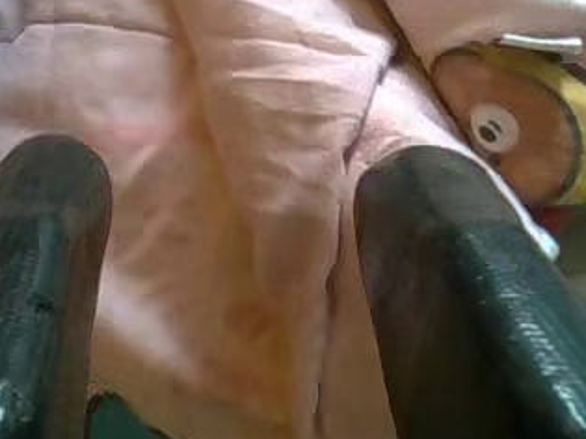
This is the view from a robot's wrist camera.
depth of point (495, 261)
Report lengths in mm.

71

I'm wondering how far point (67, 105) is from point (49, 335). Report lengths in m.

0.213

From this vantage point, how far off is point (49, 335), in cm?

6.0

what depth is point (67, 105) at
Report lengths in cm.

25.8

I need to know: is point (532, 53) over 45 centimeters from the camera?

no

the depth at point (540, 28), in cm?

21.4

